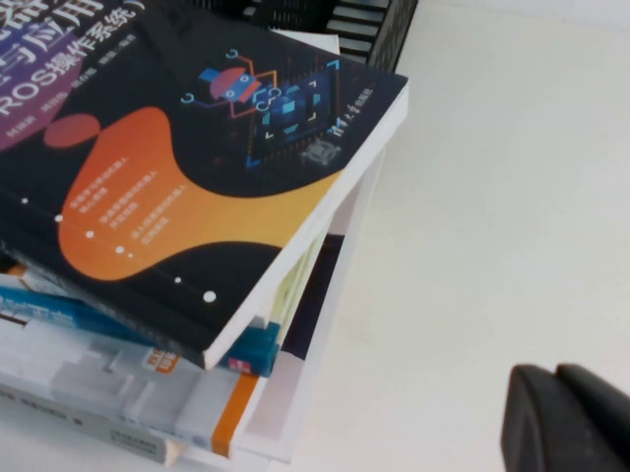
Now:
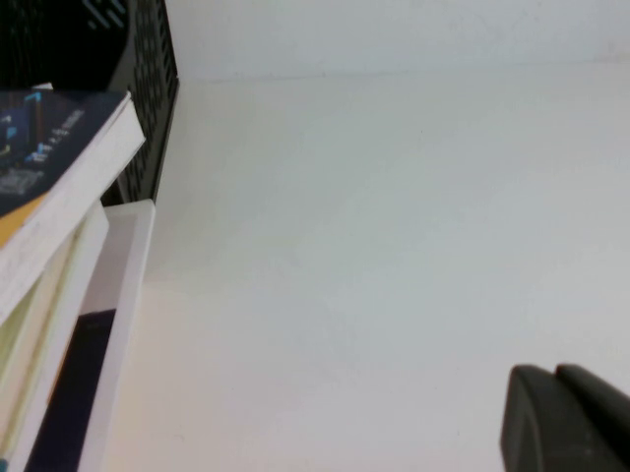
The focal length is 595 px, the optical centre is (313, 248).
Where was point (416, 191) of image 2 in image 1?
[622, 179]
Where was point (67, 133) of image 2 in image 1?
[358, 111]
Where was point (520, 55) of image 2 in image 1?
out of view
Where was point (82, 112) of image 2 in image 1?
[370, 91]
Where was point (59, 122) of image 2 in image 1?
[353, 98]
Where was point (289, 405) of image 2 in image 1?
[455, 345]
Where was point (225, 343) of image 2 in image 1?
[413, 277]
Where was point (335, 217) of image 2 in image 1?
[535, 186]
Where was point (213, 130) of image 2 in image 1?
[441, 62]
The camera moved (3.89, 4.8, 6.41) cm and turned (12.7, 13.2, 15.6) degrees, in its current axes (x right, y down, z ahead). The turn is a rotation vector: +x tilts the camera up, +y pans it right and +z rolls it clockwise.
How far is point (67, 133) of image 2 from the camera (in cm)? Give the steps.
In image 1: (358, 111)
Lens distortion: small
With the camera's turn undone = (358, 111) rotated by (-12.7, -13.2, -15.6) degrees = (201, 255)
Disparity in x = 201 - 67 = 134 px
Pixels from centre = 201 - 313 = -112 px
Depth = (focal length * move right - pixels from centre * move ahead) / disparity = (595 * 3.89 - (-112) * 6.41) / 134 = (2314.55 - (-717.92)) / 134 = 3032.47 / 134 = 22.6 cm
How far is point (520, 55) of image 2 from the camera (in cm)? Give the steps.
In image 1: out of view, so can't triangulate
Depth by eye: about 56.8 cm
